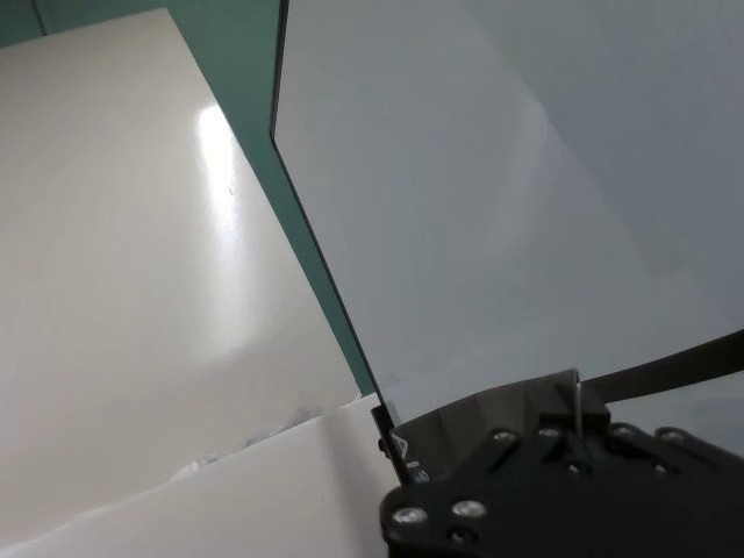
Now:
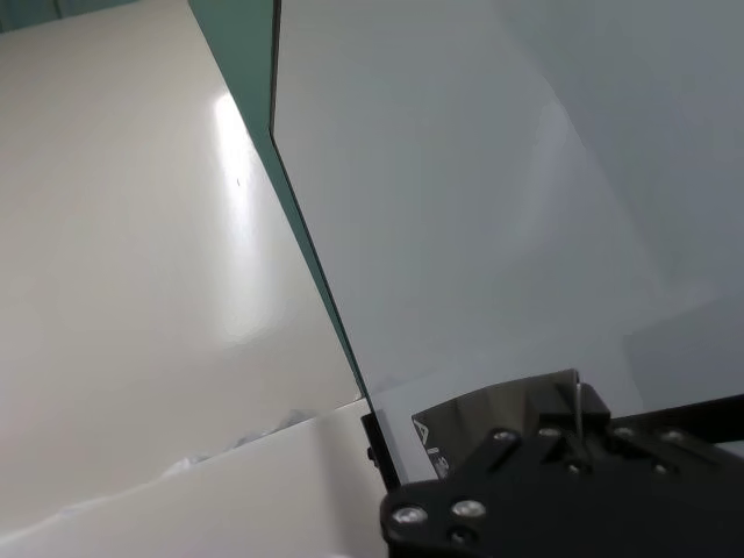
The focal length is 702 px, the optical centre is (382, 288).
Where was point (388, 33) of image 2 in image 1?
[410, 22]
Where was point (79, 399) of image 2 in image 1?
[82, 409]
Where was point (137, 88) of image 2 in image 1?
[125, 102]
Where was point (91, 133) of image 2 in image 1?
[81, 147]
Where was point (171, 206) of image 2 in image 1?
[165, 216]
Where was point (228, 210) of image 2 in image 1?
[221, 219]
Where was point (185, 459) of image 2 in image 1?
[193, 462]
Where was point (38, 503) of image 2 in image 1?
[46, 515]
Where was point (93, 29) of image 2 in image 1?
[78, 46]
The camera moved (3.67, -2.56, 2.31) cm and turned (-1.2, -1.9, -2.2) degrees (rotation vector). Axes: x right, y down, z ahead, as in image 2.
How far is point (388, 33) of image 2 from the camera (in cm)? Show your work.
Same point in image 1: (410, 22)
Lens distortion: small
Corrected for the turn = (410, 22) rotated by (1.2, 1.9, 2.2) degrees = (444, 6)
Disparity in x = 444 − 388 = 56 px
Pixels from centre = 444 − 382 = 62 px
Depth = (focal length × move right − pixels from centre × move ahead) ÷ disparity = (702 × 3.67 − 62 × 2.31) ÷ 56 = (2576.34 − 143.22) ÷ 56 = 2433.12 ÷ 56 = 43.4 cm
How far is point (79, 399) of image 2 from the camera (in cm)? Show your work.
Same point in image 1: (82, 409)
Lens distortion: small
Corrected for the turn = (82, 409) rotated by (1.2, 1.9, 2.2) degrees = (106, 381)
Disparity in x = 106 − 79 = 27 px
Pixels from centre = 106 − 382 = -276 px
Depth = (focal length × move right − pixels from centre × move ahead) ÷ disparity = (702 × 3.67 − (-276) × 2.31) ÷ 27 = (2576.34 − (-637.56)) ÷ 27 = 3213.9 ÷ 27 = 119.0 cm
